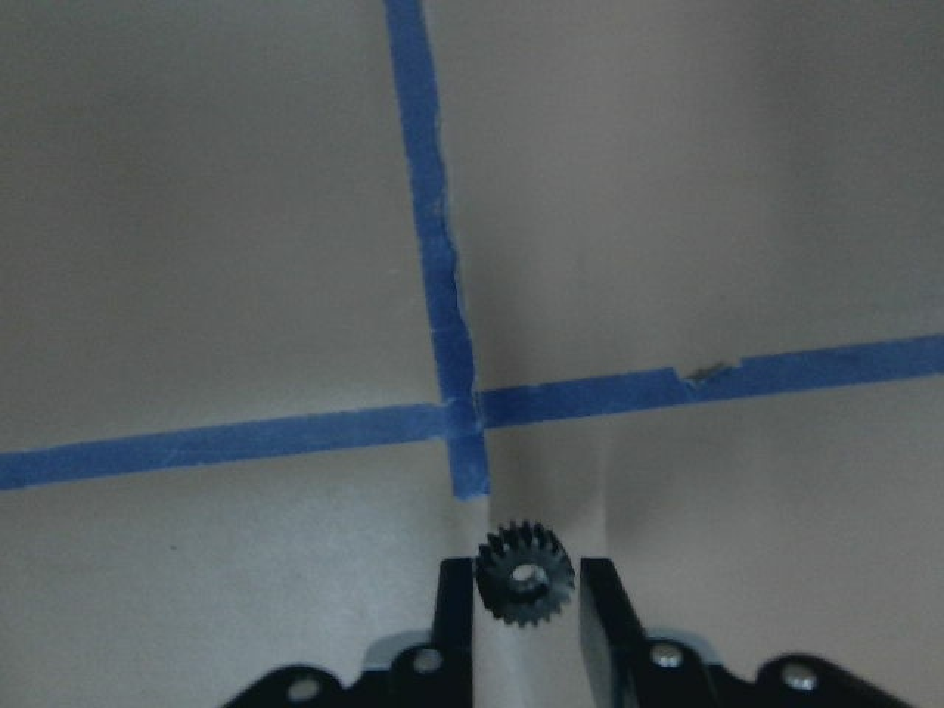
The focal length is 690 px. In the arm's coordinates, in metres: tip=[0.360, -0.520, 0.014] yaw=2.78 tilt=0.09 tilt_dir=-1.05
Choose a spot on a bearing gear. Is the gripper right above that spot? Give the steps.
Bearing gear: at (522, 567)
Spot straight below the gripper: (525, 598)
Gap right in the image: about 0.000 m
Gap up in the image: about 0.003 m
Image right, in the arm's axes = (cos(yaw), sin(yaw)) = (cos(2.78), sin(2.78)) = (-0.935, 0.354)
Image up, in the arm's axes = (-sin(yaw), cos(yaw)) = (-0.354, -0.935)
Move = gap right * image right + gap up * image up = 0.000 * (-0.935, 0.354) + 0.003 * (-0.354, -0.935) = (-0.001, -0.003) m
New position = tip + move = (0.360, -0.520) + (-0.001, -0.003) = (0.359, -0.523) m
Length of the move = sqrt((-0.001)^2 + (-0.003)^2) = 0.003 m
Lined up (within 0.02 m)? 0.003 < 0.02, so yes
